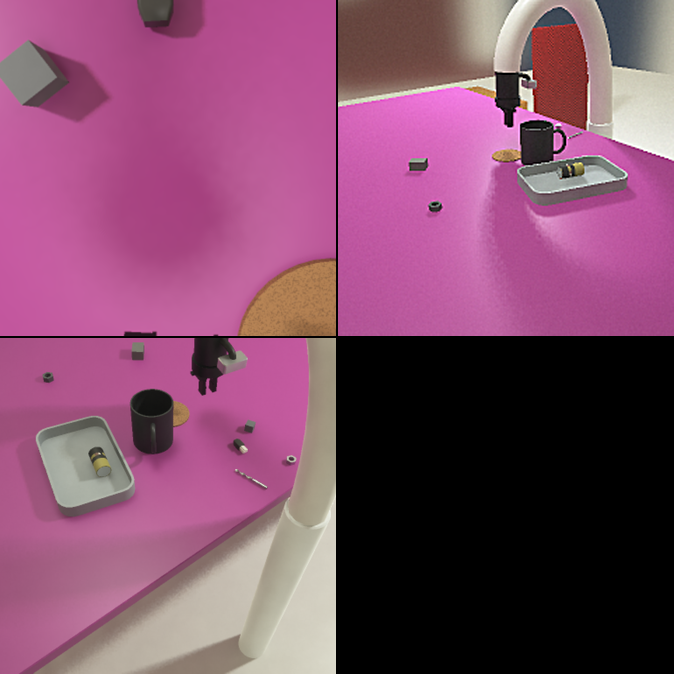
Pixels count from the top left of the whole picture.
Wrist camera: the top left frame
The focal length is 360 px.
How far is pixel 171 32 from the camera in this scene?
0.167 meters

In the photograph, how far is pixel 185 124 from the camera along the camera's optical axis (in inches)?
6.77

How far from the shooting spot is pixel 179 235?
178 mm

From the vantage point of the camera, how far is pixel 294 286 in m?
0.177

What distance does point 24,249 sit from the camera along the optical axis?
0.179 m

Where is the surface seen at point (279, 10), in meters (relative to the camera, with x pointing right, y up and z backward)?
(0.051, 0.072, -0.166)

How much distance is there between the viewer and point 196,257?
0.180 m

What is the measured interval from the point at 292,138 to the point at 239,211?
0.043m

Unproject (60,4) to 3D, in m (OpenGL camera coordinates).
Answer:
(-0.050, 0.075, -0.166)

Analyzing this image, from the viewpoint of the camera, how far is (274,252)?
0.588ft

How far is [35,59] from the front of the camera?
5.90 inches

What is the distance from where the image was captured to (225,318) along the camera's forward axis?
0.183 metres

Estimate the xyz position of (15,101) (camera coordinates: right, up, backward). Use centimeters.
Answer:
(-7.2, 3.2, -17.1)
